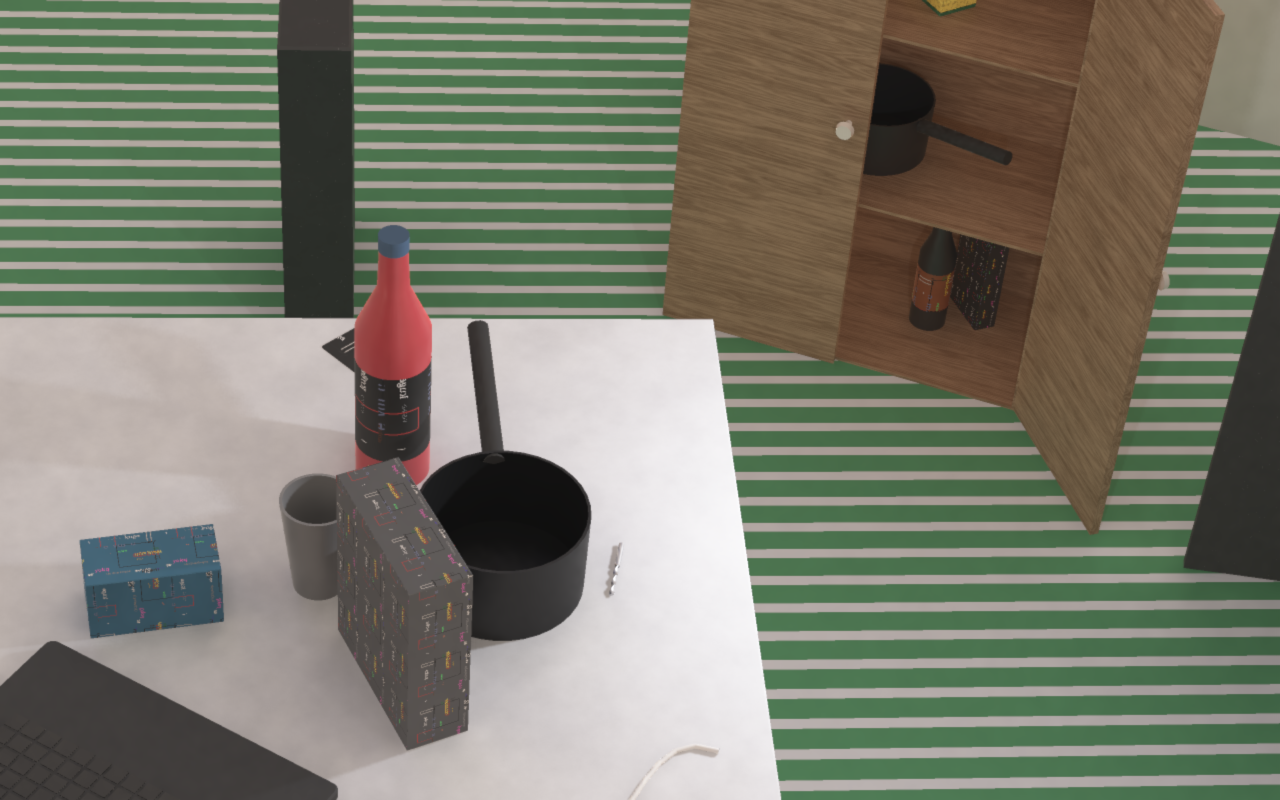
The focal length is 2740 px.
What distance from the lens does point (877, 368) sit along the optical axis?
171.61 inches

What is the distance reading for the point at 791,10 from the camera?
397.7 cm

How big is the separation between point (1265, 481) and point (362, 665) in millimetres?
1788

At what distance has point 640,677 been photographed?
2.608 meters

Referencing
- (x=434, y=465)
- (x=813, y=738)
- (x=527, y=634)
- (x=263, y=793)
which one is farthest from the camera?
(x=813, y=738)

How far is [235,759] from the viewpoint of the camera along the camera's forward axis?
248.5 cm

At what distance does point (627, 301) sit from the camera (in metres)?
4.452

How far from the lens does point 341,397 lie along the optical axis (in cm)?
287.9

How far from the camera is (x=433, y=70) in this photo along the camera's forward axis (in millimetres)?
4903

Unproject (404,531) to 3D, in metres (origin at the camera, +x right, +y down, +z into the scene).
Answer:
(-0.210, 0.117, 2.443)

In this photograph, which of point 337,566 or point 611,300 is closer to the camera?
point 337,566

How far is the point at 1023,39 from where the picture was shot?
156.60 inches

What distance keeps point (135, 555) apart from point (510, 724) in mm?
390

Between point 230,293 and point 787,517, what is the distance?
3.260 ft

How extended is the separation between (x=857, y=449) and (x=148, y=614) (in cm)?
181.6

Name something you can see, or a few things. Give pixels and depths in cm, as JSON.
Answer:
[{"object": "pot", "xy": [511, 522], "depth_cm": 274.9}]

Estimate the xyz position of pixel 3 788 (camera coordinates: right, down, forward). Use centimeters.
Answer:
(-56.8, 34.7, 244.2)

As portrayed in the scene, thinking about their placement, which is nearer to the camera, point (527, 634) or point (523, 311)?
point (527, 634)
